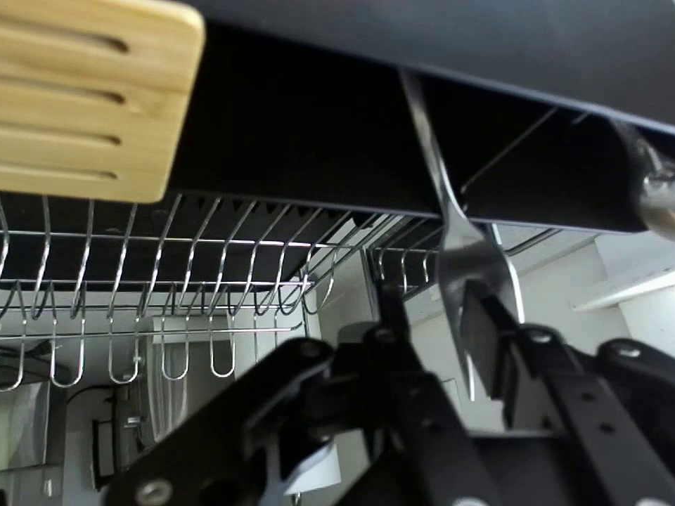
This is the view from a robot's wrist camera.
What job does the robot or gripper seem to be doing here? Handling a metal utensil at a rack
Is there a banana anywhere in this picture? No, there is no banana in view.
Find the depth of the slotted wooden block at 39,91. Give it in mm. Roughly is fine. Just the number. 94
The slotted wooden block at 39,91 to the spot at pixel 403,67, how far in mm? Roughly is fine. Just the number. 69
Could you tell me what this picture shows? A black gripper is close to a shiny metal utensil at a black holder, with a wire rack and a slotted piece of light wood nearby.
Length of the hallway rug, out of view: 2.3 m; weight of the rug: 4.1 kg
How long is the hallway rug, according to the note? 2.3 m
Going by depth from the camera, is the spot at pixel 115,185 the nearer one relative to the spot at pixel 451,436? No.
